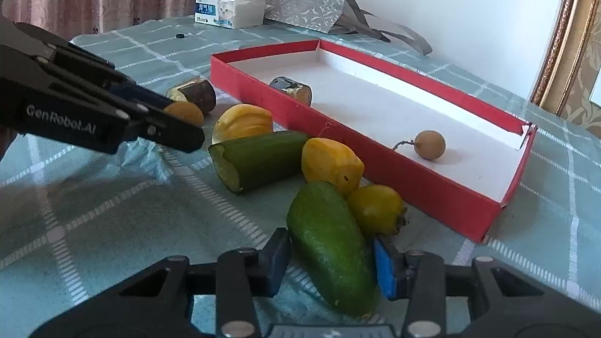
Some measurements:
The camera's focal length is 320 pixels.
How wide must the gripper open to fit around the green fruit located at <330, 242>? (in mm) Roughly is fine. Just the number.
28
